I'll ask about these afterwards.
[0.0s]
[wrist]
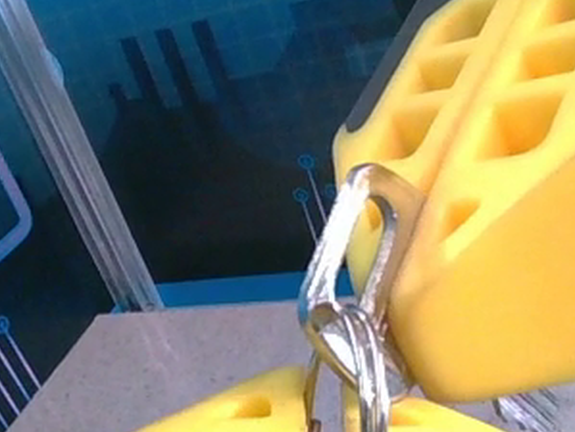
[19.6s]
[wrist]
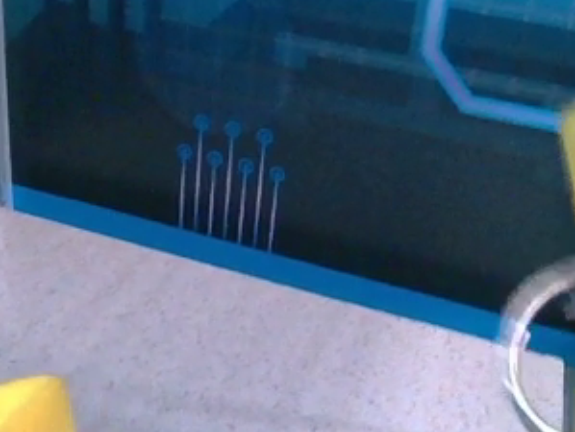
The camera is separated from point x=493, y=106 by 68.4 centimeters.
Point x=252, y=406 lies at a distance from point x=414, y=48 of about 34.8 centimeters.
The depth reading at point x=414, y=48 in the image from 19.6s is 68.7 centimeters.
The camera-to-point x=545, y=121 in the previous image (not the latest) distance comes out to 9.0 centimeters.
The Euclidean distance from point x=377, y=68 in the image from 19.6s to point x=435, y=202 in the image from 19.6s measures 14.7 centimeters.
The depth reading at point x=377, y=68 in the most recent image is 70.7 centimeters.
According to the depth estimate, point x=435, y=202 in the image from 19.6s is 74.6 centimeters from the camera.
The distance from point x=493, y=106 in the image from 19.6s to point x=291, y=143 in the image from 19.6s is 20.9 centimeters.
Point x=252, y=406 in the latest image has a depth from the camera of 61.6 centimeters.
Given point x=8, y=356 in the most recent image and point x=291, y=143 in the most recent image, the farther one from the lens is point x=291, y=143 in the most recent image.
